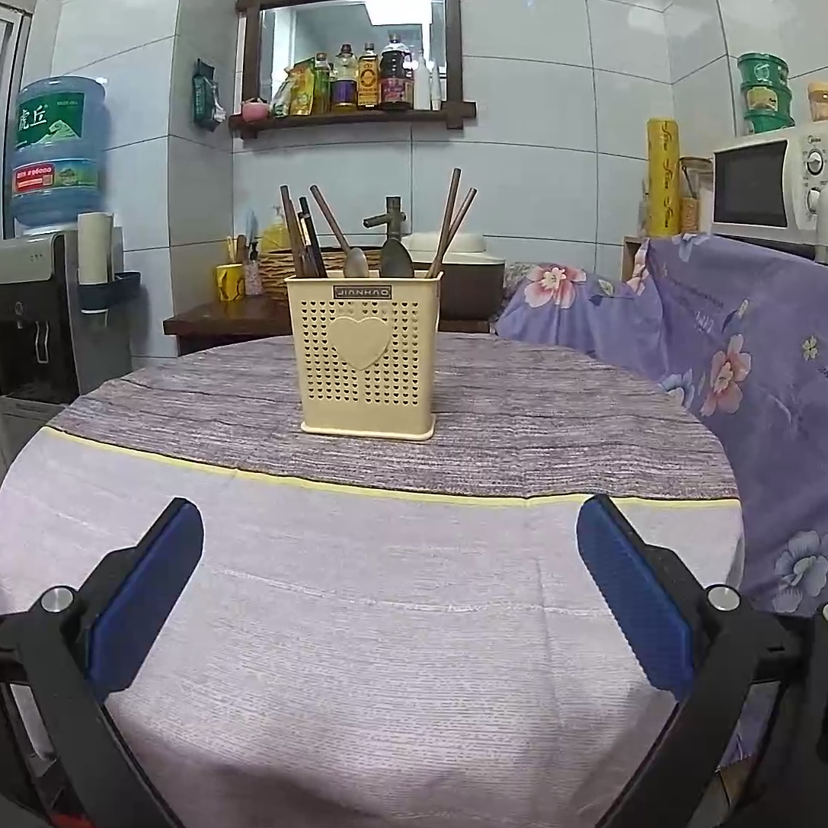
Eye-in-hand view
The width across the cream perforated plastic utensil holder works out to 13cm.
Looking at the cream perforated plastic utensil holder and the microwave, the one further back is the microwave.
